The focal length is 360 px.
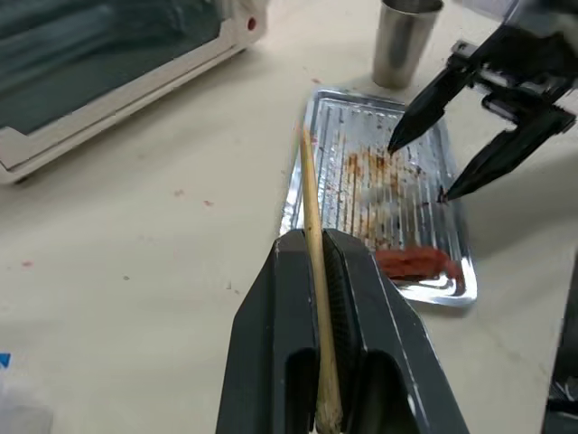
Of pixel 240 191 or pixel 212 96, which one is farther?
pixel 212 96

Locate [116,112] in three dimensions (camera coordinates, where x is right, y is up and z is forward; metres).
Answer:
(-0.156, 0.100, 0.327)

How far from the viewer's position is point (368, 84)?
39.0 cm

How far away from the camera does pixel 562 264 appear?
24.1 cm

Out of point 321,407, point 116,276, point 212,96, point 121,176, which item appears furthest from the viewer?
point 212,96

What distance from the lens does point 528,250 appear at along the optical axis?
24.7cm

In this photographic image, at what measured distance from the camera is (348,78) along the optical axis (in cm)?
39.6

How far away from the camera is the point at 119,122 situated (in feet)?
1.17

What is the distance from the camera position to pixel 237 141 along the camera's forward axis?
0.34 metres

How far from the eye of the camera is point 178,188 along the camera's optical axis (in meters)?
0.30

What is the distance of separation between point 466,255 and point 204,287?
0.603ft

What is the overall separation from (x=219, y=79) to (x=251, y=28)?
0.07 meters

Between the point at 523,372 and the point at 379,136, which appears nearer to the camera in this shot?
the point at 523,372

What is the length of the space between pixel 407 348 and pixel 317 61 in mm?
417

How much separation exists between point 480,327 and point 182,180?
24.9cm

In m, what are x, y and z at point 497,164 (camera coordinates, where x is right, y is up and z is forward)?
(0.136, 0.036, 0.224)

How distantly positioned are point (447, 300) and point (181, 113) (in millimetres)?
299

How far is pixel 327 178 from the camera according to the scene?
304 mm

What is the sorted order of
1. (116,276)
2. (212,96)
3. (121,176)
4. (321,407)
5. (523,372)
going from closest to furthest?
(321,407) → (523,372) → (116,276) → (121,176) → (212,96)

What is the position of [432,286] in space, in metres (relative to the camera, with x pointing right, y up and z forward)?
(0.098, -0.044, 0.235)

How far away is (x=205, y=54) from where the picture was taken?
0.37 m

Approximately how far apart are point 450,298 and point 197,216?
0.19 m
